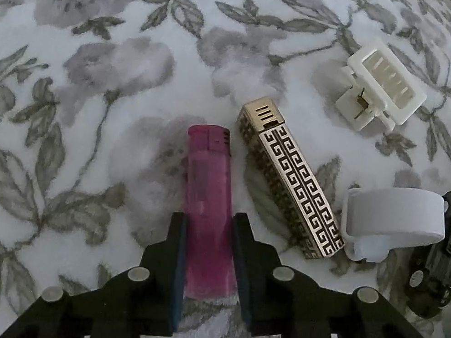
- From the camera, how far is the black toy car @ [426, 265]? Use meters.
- 0.104 meters
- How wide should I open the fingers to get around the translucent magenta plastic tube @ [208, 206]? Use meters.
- 0.020 meters
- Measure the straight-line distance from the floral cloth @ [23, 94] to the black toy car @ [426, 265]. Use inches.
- 9.8 inches
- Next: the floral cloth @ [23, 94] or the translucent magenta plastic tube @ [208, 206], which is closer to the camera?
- the translucent magenta plastic tube
